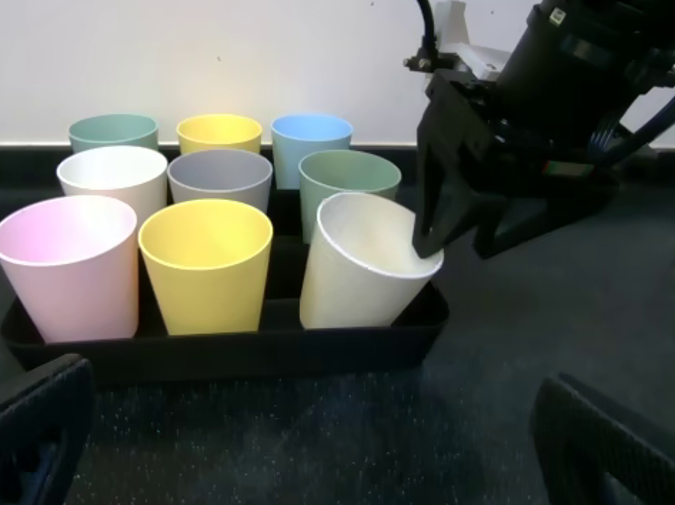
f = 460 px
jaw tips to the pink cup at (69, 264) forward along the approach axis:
0.121 metres
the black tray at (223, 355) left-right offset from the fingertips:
0.047 metres to the left
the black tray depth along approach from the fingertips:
0.136 metres
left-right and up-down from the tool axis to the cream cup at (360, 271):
0.028 metres to the right, 0.046 metres down
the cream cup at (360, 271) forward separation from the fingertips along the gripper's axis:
0.148 metres
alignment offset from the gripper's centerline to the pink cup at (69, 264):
0.116 metres to the left, 0.032 metres down
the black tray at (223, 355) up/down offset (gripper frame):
0.097 metres down
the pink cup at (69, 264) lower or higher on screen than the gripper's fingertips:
higher
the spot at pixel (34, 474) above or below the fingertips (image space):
below
